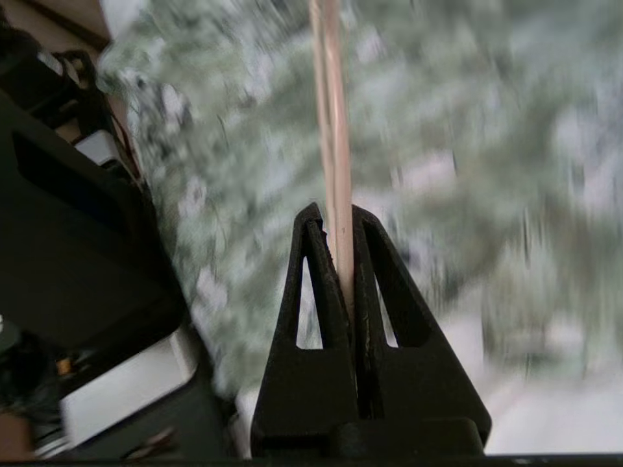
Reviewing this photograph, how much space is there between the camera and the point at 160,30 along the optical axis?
0.479 meters

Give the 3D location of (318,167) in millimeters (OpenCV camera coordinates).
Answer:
(5, -51, 320)

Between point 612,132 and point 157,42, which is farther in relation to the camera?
point 157,42

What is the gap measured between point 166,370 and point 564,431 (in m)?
0.337

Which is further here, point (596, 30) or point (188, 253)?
point (188, 253)

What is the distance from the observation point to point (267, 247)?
33.8cm

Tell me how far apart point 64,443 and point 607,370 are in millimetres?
466

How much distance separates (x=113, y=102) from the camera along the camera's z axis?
1.929ft

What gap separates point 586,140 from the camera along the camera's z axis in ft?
0.750

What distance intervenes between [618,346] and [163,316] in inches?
14.78

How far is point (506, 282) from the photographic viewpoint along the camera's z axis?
0.230 meters

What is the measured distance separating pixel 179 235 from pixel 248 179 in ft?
0.329

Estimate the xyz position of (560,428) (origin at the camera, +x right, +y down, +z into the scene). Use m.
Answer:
(0.131, 0.103, 0.220)

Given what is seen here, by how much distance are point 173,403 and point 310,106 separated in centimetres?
30.3

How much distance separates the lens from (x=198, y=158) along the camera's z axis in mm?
405

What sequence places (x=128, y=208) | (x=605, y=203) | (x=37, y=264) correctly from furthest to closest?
(x=128, y=208) → (x=37, y=264) → (x=605, y=203)

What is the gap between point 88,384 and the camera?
0.421 metres

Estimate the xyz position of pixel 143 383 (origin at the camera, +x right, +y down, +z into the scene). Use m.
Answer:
(-0.166, 0.148, 0.409)

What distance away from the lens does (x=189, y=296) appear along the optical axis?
0.399 metres

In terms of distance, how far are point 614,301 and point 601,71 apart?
12.4 centimetres

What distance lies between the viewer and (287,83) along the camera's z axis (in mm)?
354

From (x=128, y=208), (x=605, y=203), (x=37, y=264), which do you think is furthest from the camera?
(x=128, y=208)

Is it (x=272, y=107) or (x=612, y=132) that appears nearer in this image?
(x=612, y=132)
